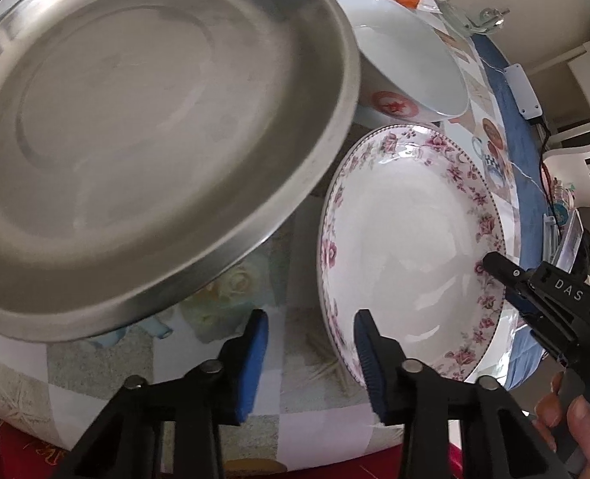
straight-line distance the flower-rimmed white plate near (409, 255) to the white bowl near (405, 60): 155 millimeters
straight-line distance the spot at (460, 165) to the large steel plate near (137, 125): 207 millimeters
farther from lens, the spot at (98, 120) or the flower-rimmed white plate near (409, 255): The flower-rimmed white plate near (409, 255)
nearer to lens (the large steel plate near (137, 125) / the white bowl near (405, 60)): The large steel plate
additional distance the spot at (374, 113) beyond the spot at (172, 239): 90 millimeters
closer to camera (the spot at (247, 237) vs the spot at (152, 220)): The spot at (247, 237)
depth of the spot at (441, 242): 175 millimeters
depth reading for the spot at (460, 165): 167 millimeters
